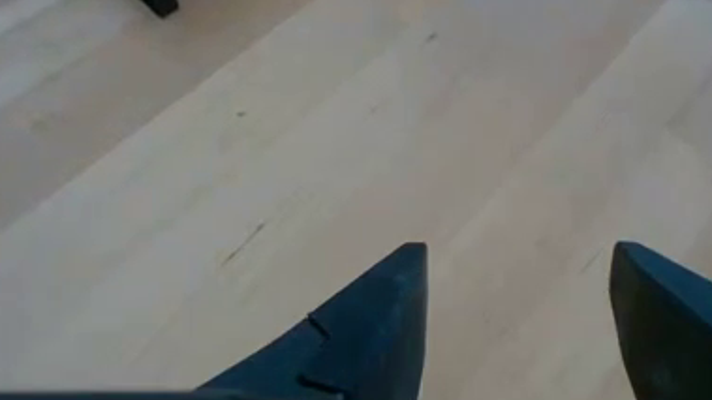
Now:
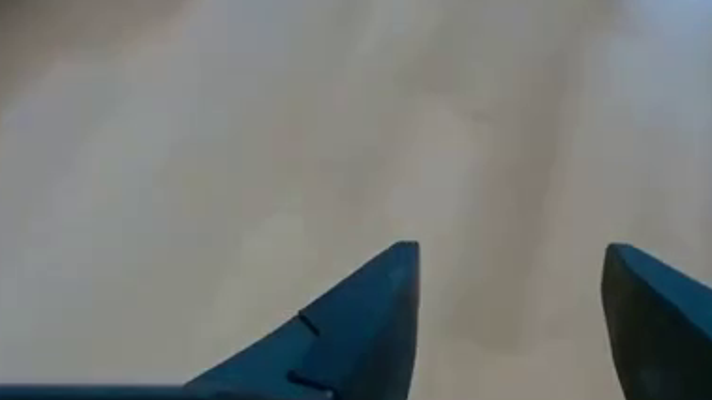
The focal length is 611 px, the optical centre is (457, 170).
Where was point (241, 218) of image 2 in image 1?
[475, 193]
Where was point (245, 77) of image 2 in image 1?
[511, 57]
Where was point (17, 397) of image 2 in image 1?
on the gripper
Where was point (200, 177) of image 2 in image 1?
[448, 140]
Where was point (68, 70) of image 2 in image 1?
out of view
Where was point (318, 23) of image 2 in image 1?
[590, 26]
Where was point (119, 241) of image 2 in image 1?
[364, 175]
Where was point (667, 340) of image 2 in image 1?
on the gripper
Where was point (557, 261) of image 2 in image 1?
out of view
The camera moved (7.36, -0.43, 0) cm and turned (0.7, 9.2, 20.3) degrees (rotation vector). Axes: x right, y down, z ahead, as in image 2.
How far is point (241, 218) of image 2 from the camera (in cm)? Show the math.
In image 1: (475, 193)
Lens distortion: small
Corrected for the turn = (475, 193) rotated by (-0.7, -9.2, -20.3) degrees = (387, 210)
Disparity in x = 387 - 241 = 146 px
Pixels from centre = 387 - 457 = -70 px
Depth = (focal length * move right - pixels from centre * move ahead) / disparity = (611 * 7.36 - (-70) * 0) / 146 = (4496.96 - 0) / 146 = 4496.96 / 146 = 30.8 cm
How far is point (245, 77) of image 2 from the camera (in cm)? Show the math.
In image 1: (511, 57)
Lens distortion: small
Corrected for the turn = (511, 57) rotated by (-0.7, -9.2, -20.3) degrees = (373, 70)
Disparity in x = 373 - 245 = 128 px
Pixels from centre = 373 - 457 = -84 px
Depth = (focal length * move right - pixels from centre * move ahead) / disparity = (611 * 7.36 - (-84) * 0) / 128 = (4496.96 - 0) / 128 = 4496.96 / 128 = 35.1 cm
